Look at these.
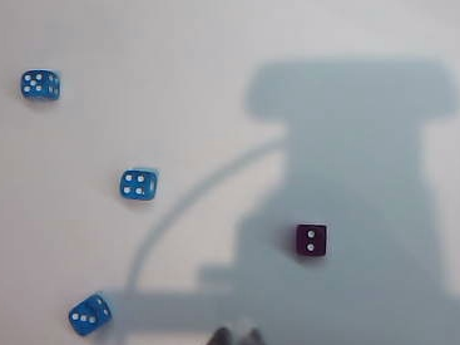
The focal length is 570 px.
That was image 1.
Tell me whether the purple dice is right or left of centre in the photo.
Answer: Right.
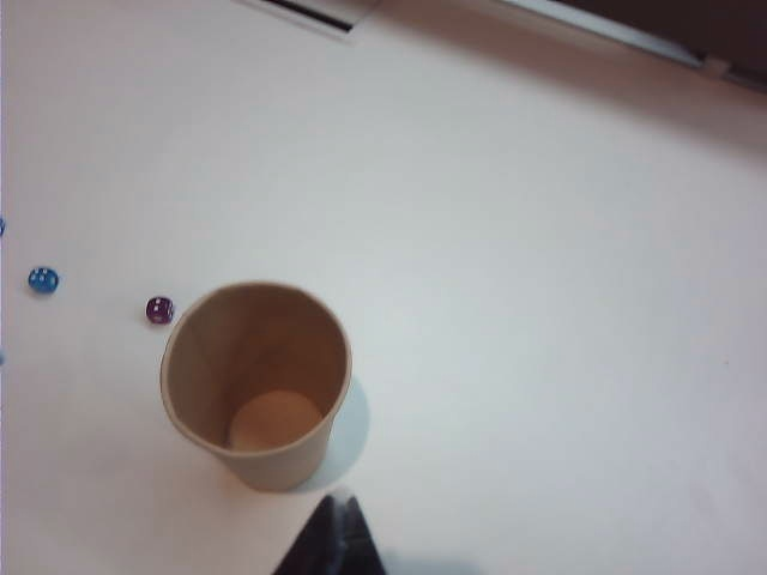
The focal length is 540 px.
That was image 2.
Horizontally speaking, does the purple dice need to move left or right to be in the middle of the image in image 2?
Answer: Right.
